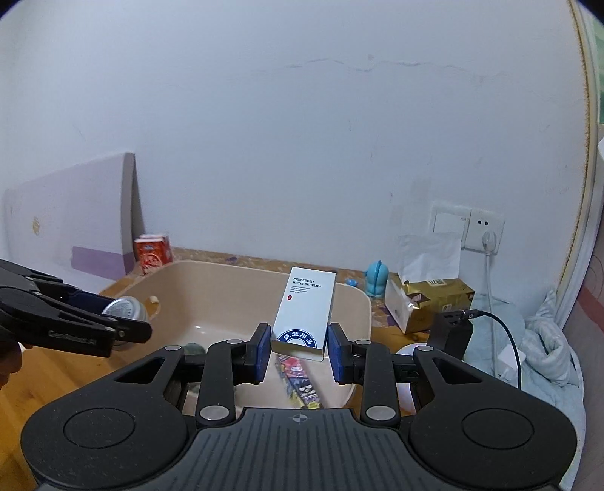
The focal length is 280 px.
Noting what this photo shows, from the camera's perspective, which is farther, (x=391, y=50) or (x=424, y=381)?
(x=391, y=50)

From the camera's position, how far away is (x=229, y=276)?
38.4 cm

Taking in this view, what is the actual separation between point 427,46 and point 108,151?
2.993 feet

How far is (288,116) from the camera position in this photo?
52.8 centimetres

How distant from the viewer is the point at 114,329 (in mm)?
157

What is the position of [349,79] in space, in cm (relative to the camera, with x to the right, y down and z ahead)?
(9.9, -36.6, 46.2)

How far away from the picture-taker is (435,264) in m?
0.442

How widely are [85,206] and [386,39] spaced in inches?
37.85

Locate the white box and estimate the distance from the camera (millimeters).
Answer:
(305, 312), 142 millimeters

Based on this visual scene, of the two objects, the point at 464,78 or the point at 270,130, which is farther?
the point at 270,130

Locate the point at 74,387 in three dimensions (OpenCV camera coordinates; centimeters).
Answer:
(-32.9, 17.8, 28.6)

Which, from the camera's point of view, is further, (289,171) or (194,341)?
(289,171)

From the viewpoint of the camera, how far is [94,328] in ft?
0.469

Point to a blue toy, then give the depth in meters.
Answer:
(378, 278), 0.500 meters

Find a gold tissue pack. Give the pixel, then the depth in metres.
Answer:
(434, 302), 0.399 metres

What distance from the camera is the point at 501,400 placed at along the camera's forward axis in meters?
0.052

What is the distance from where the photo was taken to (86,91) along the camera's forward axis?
62.4 cm

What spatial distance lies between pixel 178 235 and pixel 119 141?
0.365 metres

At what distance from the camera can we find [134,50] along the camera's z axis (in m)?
0.532

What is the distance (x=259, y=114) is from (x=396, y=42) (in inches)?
12.94
